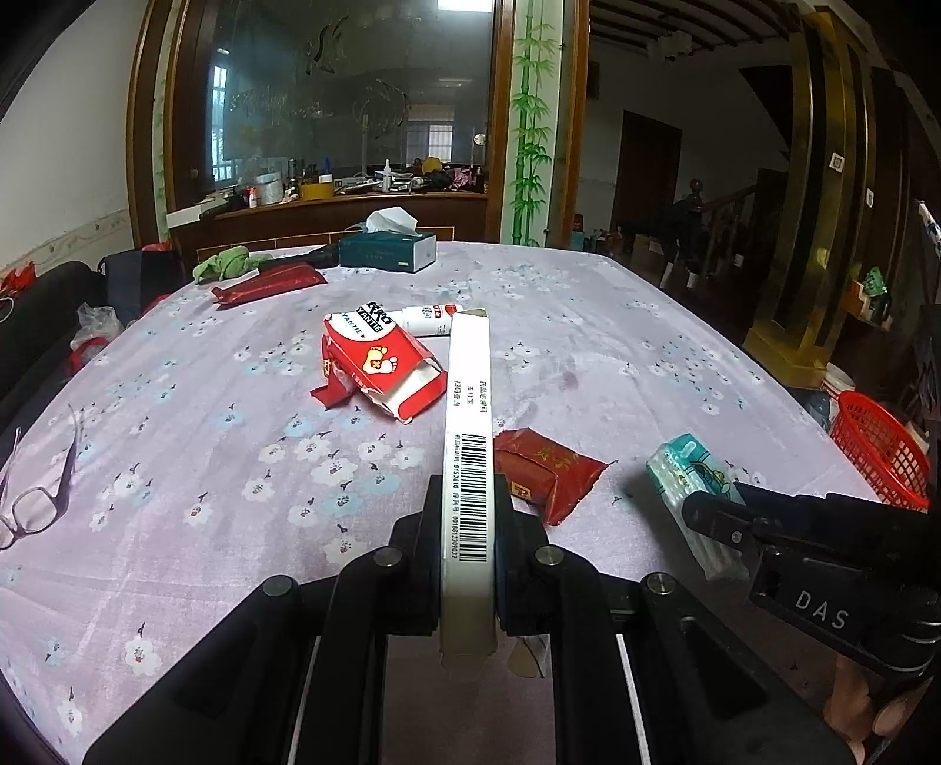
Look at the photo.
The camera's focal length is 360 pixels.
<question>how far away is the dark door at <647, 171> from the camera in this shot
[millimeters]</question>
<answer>3770 millimeters</answer>
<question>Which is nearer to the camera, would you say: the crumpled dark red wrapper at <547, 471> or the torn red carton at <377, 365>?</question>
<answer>The crumpled dark red wrapper</answer>
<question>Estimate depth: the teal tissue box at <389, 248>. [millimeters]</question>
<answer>528 millimeters</answer>
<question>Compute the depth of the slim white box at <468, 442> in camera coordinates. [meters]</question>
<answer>0.102 meters</answer>
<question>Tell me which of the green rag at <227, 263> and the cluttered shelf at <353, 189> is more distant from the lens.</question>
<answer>The cluttered shelf</answer>
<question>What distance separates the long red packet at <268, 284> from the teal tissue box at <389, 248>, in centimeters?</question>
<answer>19.5 centimeters</answer>
